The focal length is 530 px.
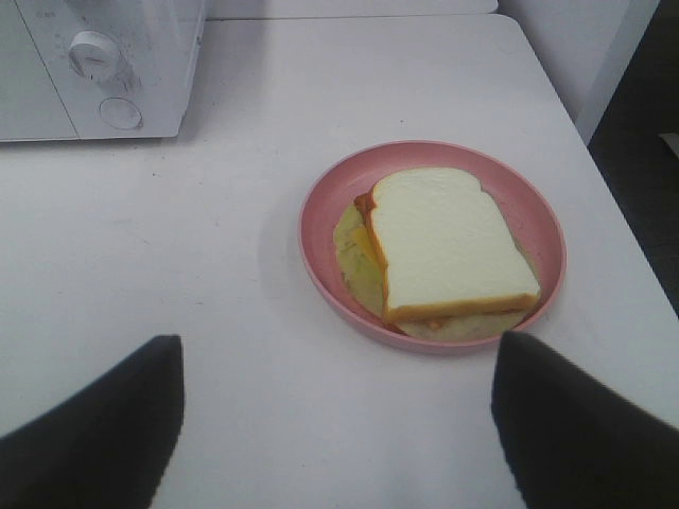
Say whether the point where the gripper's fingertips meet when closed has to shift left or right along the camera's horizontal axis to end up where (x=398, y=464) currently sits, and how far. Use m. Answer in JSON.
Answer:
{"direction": "right", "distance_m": 0.037}

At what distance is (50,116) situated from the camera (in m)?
0.48

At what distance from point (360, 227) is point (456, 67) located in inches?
12.09

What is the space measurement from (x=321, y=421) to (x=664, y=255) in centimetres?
130.4

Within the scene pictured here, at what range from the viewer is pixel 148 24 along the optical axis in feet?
1.39

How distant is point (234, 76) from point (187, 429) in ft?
1.31

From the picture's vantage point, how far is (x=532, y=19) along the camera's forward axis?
0.68 meters

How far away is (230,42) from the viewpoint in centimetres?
64.9

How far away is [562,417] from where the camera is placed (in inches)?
3.58

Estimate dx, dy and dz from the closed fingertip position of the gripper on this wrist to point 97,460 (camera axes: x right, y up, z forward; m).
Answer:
(-0.036, -0.002, -0.042)

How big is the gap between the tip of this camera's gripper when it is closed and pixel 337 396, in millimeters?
256

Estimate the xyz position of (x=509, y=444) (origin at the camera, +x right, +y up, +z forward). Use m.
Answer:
(0.036, -0.045, 0.113)

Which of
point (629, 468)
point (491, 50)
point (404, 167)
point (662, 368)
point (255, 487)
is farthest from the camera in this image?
point (491, 50)

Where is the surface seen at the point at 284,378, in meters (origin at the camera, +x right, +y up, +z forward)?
(-0.038, -0.101, 0.372)

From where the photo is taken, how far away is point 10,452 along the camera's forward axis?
7.2 cm

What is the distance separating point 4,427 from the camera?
351 mm

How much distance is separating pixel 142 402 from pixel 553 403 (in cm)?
7.3

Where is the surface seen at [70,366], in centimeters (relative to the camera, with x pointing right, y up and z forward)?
(-19.0, -9.4, 37.9)

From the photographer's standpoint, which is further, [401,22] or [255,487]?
[401,22]

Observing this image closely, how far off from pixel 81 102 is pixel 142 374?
44.6cm

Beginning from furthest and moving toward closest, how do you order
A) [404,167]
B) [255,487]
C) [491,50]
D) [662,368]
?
1. [491,50]
2. [404,167]
3. [662,368]
4. [255,487]

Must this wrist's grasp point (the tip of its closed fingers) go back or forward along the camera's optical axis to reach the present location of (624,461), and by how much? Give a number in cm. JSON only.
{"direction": "back", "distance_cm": 4.8}

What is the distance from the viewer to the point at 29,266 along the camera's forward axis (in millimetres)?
432

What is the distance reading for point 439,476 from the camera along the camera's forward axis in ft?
1.09

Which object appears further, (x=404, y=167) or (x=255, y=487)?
(x=404, y=167)

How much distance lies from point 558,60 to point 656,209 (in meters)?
1.04

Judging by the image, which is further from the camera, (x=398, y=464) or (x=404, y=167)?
(x=404, y=167)
